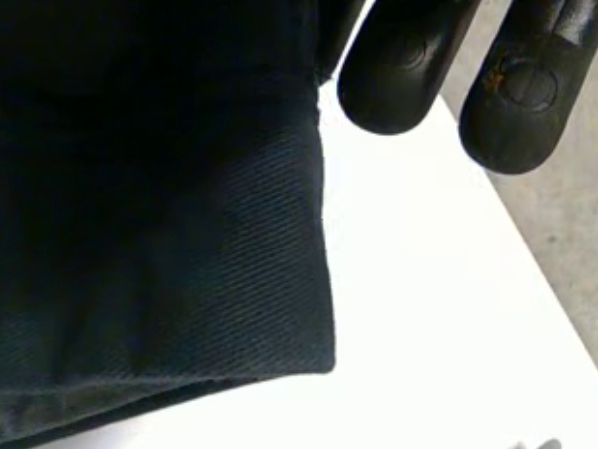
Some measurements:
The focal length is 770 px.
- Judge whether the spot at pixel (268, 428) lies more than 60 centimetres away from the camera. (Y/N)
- N
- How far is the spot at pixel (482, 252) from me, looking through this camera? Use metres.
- I'd estimate 0.481 metres.
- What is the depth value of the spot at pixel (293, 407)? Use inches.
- Somewhere near 10.0 inches.
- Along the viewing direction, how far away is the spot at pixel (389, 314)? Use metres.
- Maybe 0.339 metres.
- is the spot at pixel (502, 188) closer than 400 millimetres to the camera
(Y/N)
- N
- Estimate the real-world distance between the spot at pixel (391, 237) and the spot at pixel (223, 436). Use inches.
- roughly 7.0 inches
